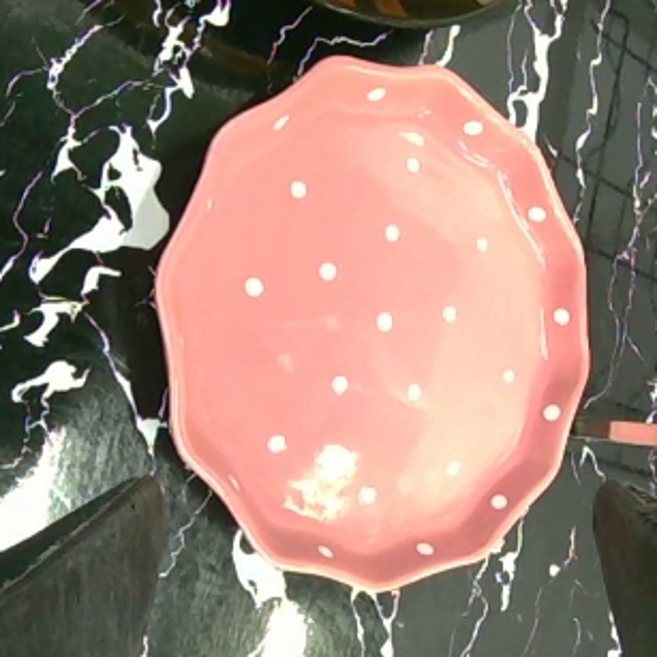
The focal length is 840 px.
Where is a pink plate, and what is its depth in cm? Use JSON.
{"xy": [375, 274], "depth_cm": 32.0}
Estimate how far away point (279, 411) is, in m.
0.299
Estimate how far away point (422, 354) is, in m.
0.336
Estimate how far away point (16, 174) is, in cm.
25.2
